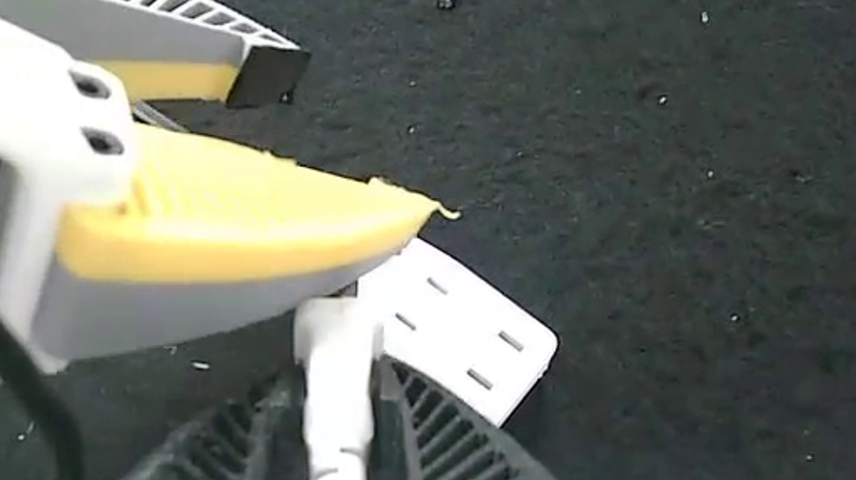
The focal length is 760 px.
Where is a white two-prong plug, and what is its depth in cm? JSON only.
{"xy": [334, 425], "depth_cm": 11.7}
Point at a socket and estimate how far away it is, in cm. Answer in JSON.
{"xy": [463, 329], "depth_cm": 17.3}
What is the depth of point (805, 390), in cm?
18.5
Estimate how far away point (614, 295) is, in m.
0.197
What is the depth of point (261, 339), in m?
0.193
